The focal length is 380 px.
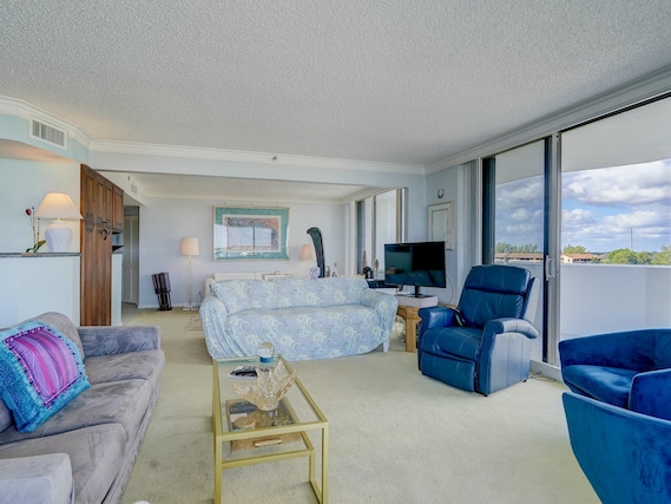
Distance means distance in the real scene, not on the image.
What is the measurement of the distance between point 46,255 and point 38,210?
80 centimetres

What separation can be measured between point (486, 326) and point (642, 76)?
2142 mm

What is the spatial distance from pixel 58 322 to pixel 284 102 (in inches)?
90.4

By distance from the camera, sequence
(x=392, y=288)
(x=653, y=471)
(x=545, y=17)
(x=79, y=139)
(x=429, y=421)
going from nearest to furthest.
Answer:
1. (x=653, y=471)
2. (x=545, y=17)
3. (x=429, y=421)
4. (x=79, y=139)
5. (x=392, y=288)

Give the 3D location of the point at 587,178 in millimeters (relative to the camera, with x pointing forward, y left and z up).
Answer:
(3486, -2330, 675)

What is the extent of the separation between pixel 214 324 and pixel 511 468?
9.50 feet

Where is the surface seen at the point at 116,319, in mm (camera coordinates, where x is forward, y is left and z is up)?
(5622, 3200, -981)

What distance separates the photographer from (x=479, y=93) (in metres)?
3.05

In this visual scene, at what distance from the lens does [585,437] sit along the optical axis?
52.5 inches

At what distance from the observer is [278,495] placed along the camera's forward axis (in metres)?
1.80

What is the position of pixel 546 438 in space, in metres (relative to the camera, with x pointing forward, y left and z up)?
(2.37, -1.32, -1.17)

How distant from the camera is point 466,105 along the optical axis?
331cm

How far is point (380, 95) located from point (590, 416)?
2.61 meters

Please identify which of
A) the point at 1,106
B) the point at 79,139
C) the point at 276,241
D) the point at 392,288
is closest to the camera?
the point at 1,106

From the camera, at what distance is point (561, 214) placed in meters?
3.59

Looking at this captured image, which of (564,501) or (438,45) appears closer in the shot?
(564,501)

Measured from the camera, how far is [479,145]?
4.56 metres

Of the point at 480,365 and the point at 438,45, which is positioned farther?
the point at 480,365

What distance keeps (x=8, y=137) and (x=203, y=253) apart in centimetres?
519

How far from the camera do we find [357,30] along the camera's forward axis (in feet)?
7.15

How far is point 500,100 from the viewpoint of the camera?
3.20m

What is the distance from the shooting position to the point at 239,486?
1853 millimetres
